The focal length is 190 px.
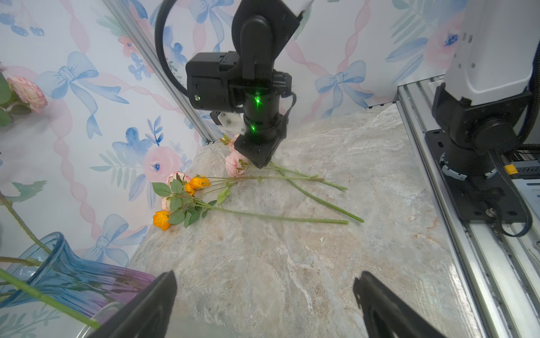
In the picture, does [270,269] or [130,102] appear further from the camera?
[130,102]

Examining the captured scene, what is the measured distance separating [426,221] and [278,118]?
28.5 centimetres

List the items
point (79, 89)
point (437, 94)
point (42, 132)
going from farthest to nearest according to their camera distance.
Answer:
point (79, 89) > point (42, 132) > point (437, 94)

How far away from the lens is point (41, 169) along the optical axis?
0.423 m

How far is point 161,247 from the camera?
514mm

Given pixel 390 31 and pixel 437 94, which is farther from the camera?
pixel 390 31

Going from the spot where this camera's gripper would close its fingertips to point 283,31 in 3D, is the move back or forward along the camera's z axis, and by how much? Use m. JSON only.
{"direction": "forward", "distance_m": 0.089}

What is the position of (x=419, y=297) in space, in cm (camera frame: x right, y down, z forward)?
(20.8, 15.6, 25.5)

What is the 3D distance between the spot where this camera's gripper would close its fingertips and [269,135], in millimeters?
239

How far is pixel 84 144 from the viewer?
0.492 m

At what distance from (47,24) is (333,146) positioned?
748mm

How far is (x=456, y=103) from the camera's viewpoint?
0.822ft

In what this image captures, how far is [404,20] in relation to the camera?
0.446 meters

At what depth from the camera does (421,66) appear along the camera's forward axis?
0.502 m

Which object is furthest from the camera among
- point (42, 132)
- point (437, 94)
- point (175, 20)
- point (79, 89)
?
point (175, 20)

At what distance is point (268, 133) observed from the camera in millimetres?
302

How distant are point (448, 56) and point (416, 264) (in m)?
0.503

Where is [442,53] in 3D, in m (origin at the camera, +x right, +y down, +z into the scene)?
(0.442, -0.279, 0.472)

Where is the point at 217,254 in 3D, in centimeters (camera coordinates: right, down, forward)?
(-10.9, 17.1, 42.8)

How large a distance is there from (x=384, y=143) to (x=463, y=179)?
0.155 m

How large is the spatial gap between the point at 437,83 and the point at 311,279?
1.836 ft

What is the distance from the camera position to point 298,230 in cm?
38.6

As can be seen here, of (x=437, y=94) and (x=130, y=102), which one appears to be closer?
(x=437, y=94)

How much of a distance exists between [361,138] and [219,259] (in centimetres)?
43.5

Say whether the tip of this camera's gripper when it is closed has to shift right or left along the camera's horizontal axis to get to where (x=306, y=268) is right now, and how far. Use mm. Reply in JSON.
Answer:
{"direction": "right", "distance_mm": 73}

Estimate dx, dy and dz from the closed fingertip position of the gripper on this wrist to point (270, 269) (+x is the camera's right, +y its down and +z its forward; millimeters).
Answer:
(9, 120, 264)

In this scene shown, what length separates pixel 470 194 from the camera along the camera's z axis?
30.0 centimetres
